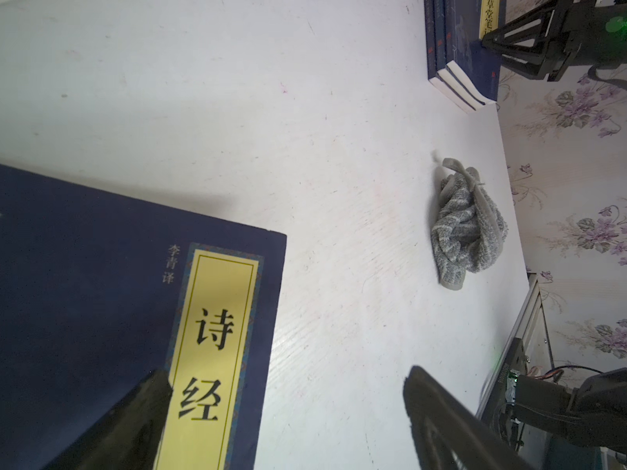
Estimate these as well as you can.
From the viewpoint of someone facing the lens, which side is the blue book @ column 75, row 284 on when compared to the yellow label @ column 211, row 340, right or left? right
To drag the yellow label @ column 211, row 340 away from the blue book @ column 75, row 284, should I pull it leftward in the picture? no
Does hugging the left side of the frame give more or less clearance from the grey cloth @ column 470, row 230 than hugging the right side? more
